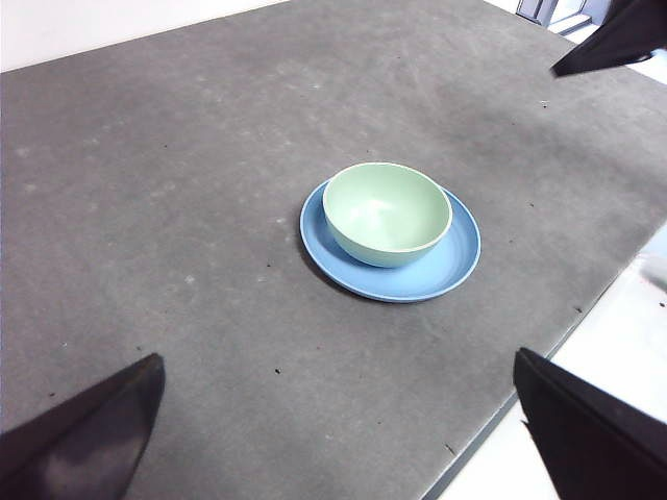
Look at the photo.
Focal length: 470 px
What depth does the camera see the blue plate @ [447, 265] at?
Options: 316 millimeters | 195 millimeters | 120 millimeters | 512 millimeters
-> 512 millimeters
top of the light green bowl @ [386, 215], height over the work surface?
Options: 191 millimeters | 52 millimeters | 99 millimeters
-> 52 millimeters
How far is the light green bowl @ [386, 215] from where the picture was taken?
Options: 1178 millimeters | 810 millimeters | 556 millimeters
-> 556 millimeters
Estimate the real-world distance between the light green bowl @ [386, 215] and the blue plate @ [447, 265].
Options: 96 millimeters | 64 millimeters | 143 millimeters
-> 96 millimeters
